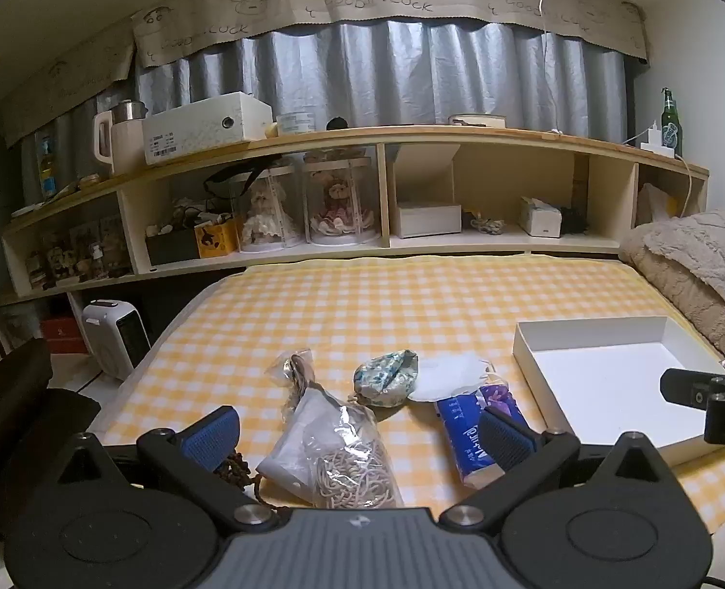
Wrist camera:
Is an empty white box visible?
Yes.
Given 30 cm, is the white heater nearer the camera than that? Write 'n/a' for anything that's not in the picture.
No.
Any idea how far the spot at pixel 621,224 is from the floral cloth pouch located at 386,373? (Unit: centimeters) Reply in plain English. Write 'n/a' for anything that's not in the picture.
My estimate is 88.6 cm.
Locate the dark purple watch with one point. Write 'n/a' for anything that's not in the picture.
n/a
